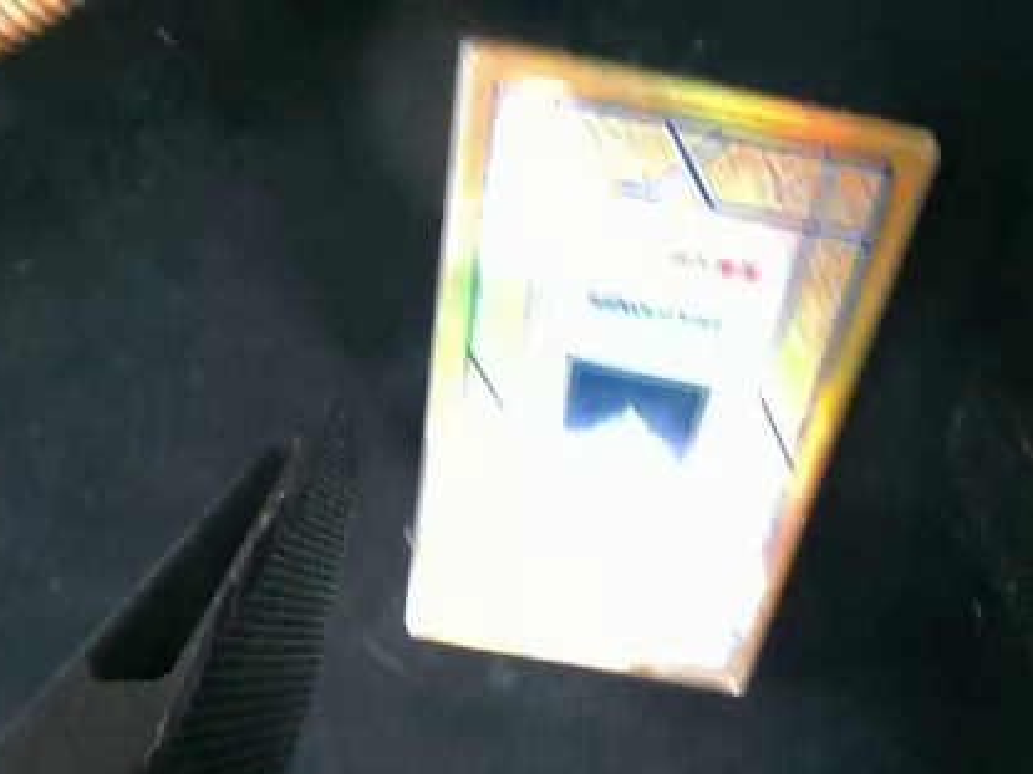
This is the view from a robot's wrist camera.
Operator: Determine whether the card box is wider than 100 millimeters. Write 1 for yes and 0 for no.
Robot: 0
